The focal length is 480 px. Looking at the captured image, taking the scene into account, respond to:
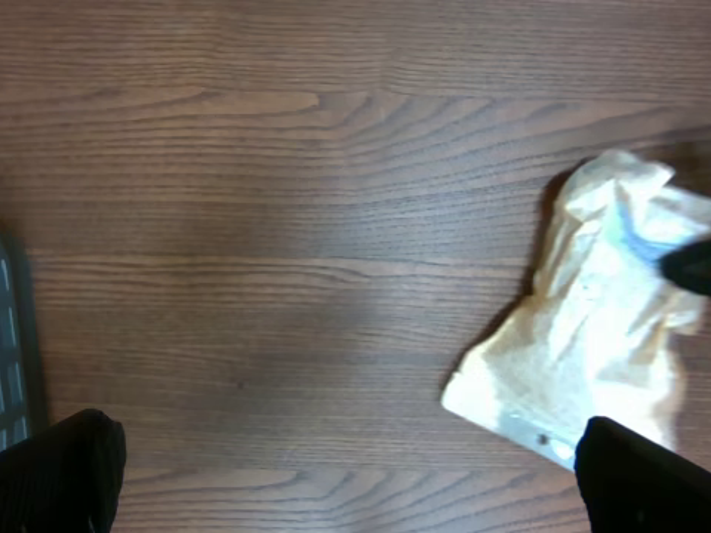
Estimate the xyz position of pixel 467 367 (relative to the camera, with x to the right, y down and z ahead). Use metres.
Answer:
(0.082, 0.075, 0.358)

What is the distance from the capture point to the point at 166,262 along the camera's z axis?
0.355 meters

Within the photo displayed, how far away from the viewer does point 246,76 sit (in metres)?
0.354

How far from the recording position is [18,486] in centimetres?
6.8

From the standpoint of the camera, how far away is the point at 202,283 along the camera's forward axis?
35.7cm

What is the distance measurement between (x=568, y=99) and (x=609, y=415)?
0.235 meters

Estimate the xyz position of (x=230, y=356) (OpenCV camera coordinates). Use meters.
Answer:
(-0.094, 0.067, 0.360)

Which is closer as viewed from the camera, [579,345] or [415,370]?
[579,345]

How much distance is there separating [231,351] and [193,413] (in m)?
0.056

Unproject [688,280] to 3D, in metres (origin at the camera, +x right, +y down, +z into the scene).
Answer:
(0.220, 0.009, 0.320)

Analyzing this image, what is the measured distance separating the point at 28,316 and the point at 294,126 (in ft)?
0.799

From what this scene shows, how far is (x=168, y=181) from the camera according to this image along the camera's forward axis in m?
0.353

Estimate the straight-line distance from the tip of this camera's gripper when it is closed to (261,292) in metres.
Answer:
0.273

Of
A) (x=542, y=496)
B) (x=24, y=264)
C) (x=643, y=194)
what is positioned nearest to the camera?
(x=643, y=194)

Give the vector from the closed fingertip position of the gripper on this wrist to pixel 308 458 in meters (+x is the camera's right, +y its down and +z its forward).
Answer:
(-0.033, 0.112, 0.270)

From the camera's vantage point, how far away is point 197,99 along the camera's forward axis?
35.2 cm

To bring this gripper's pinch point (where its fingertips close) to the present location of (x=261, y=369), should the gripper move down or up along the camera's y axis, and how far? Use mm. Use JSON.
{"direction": "down", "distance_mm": 44}

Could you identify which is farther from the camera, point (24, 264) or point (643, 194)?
point (24, 264)

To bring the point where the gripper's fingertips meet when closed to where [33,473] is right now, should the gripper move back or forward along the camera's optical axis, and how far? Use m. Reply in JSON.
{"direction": "back", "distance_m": 0.024}

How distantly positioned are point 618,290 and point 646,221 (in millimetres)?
51

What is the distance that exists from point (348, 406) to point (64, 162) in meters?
0.280

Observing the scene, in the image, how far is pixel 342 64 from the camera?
1.170 feet

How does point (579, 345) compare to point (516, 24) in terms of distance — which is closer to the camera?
point (579, 345)

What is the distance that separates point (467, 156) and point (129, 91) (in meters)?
0.255

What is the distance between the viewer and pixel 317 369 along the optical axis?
36.3 cm

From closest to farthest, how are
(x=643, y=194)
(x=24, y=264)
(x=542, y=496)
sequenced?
(x=643, y=194) → (x=24, y=264) → (x=542, y=496)

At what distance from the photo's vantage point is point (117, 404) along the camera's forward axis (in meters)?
0.357
